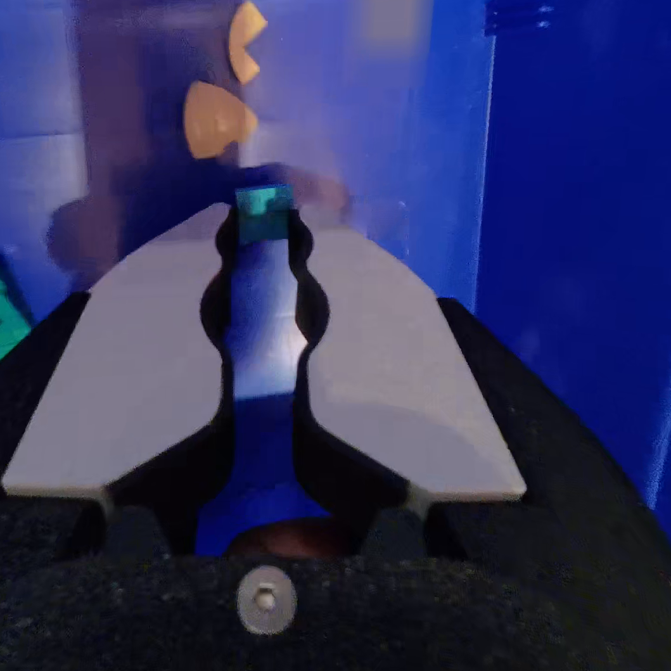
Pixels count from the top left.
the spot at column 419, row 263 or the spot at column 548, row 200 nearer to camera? The spot at column 548, row 200.
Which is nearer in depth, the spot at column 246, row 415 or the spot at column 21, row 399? The spot at column 21, row 399.
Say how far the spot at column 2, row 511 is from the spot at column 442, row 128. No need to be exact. 16 centimetres.
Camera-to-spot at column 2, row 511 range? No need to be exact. 6 centimetres.
